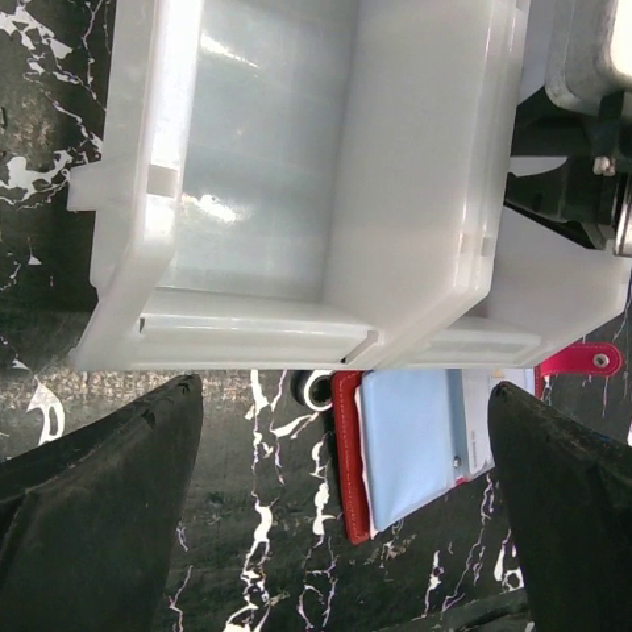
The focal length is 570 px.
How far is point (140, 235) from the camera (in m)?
0.14
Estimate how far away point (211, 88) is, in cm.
22.9
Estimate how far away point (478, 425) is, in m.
0.34
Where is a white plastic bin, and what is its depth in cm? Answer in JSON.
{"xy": [294, 184], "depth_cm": 25.8}
